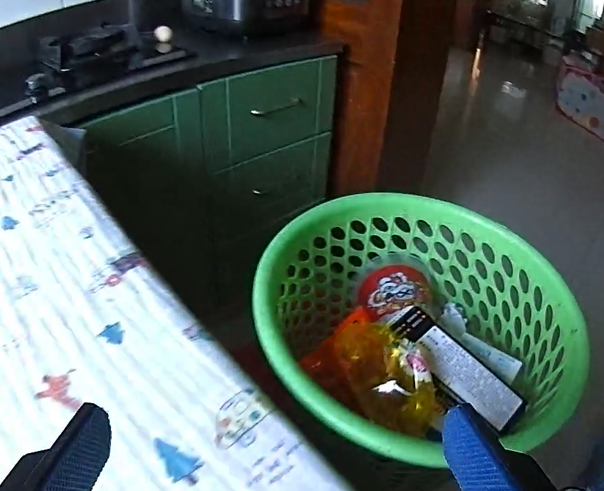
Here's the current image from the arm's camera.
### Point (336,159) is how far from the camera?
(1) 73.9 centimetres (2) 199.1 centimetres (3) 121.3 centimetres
(3)

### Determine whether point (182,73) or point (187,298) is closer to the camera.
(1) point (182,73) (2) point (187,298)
(1)

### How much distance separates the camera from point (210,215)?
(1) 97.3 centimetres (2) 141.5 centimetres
(1)

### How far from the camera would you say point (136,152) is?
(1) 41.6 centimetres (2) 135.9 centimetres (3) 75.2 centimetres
(3)

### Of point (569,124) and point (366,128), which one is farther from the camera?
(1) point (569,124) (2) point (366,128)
(1)

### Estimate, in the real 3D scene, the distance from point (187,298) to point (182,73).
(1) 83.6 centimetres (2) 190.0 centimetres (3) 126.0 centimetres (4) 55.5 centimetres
(4)

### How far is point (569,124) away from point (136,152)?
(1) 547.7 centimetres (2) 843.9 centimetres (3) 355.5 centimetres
(3)

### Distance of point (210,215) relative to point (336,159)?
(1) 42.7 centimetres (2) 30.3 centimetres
(1)

